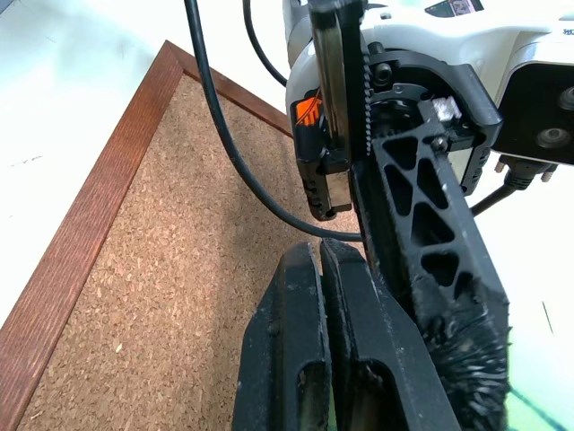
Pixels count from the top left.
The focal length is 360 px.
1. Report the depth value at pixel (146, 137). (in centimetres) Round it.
Approximately 17 cm.
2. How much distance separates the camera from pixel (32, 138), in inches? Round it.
Approximately 6 in.
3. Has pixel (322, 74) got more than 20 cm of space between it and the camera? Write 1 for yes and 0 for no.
0
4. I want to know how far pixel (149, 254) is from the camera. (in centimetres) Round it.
Approximately 14 cm.
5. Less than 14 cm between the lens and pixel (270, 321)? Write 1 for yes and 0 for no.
1
